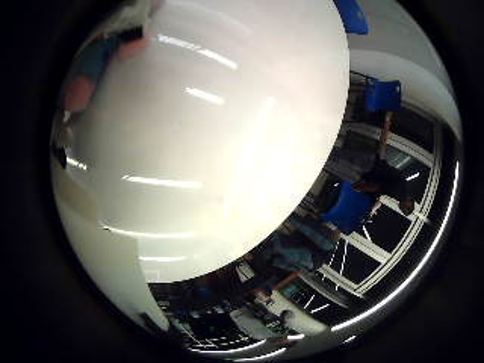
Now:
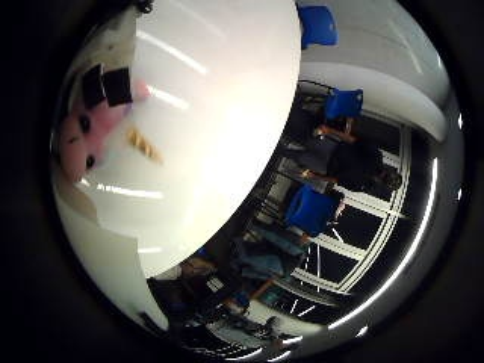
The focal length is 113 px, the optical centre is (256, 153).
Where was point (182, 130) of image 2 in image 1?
[273, 151]
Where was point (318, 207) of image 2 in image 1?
[354, 204]
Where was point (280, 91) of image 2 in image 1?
[338, 97]
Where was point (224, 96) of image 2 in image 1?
[304, 113]
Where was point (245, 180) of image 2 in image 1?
[307, 183]
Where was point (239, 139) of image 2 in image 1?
[310, 150]
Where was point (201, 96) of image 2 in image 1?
[289, 116]
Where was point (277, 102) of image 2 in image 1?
[336, 108]
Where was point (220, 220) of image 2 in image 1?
[282, 218]
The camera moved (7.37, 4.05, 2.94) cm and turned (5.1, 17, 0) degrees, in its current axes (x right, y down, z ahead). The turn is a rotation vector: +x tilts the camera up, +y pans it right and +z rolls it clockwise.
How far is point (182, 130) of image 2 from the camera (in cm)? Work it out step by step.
Match in image 1: (273, 151)
Lens distortion: too large to triangulate
Depth ~ 13.1 cm
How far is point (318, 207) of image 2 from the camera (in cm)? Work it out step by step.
Match in image 1: (354, 204)
Lens distortion: too large to triangulate
Depth ~ 98.0 cm
